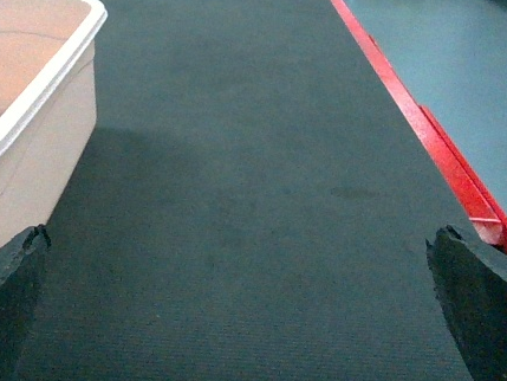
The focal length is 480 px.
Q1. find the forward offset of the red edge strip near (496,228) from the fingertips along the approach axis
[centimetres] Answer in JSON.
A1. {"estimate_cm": 25.6}

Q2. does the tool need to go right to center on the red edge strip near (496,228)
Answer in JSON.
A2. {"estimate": true}

